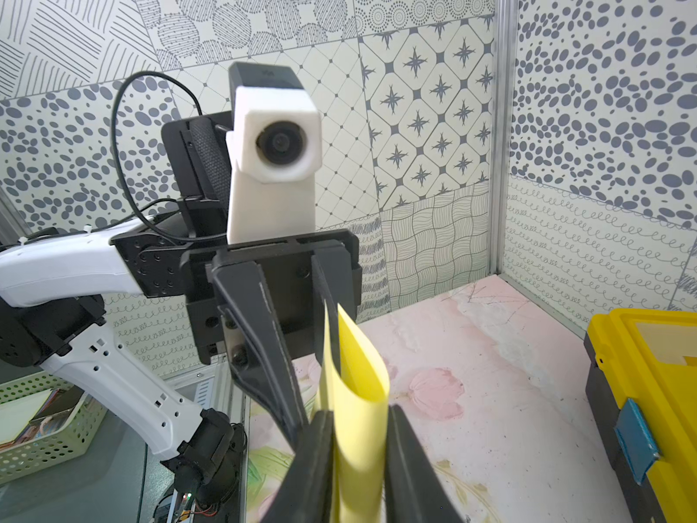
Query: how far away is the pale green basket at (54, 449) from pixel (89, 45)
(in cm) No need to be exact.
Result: 70 cm.
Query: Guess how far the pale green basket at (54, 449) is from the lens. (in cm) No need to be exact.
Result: 59 cm.
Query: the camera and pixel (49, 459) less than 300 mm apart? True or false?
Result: False.
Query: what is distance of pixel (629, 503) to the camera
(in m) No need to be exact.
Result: 0.38 m.
